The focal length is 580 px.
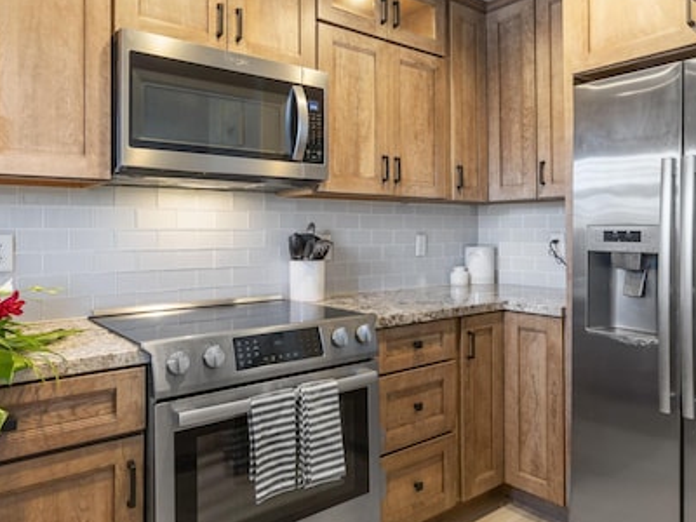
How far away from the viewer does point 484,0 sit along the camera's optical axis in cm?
289

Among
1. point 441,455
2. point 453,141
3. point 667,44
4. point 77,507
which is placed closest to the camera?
point 77,507

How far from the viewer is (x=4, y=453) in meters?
1.39

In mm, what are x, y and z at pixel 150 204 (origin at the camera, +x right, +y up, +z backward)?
(-753, 219, -2218)

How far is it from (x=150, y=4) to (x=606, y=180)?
5.53 feet

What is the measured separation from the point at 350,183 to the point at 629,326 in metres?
1.20

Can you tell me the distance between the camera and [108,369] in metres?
1.51

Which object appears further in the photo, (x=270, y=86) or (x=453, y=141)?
(x=453, y=141)

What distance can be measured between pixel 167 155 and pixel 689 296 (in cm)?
172

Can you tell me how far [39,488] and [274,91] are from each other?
1.41m

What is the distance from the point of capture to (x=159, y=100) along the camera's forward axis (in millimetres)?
1837

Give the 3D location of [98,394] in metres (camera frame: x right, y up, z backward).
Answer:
(-0.64, -0.34, -1.51)

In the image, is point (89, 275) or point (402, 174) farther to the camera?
point (402, 174)

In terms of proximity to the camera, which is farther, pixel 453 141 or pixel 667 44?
pixel 453 141

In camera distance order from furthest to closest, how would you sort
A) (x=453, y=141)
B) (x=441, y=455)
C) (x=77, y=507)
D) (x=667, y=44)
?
1. (x=453, y=141)
2. (x=441, y=455)
3. (x=667, y=44)
4. (x=77, y=507)

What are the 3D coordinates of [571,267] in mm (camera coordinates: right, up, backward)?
(865, -21, -2226)

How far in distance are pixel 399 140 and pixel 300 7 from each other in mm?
706

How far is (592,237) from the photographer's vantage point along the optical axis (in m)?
2.13

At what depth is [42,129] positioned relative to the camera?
5.60 ft

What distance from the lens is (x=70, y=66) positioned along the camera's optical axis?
1.74 metres

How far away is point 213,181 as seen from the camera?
2.10 m

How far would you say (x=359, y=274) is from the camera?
112 inches

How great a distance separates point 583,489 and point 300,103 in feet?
5.91
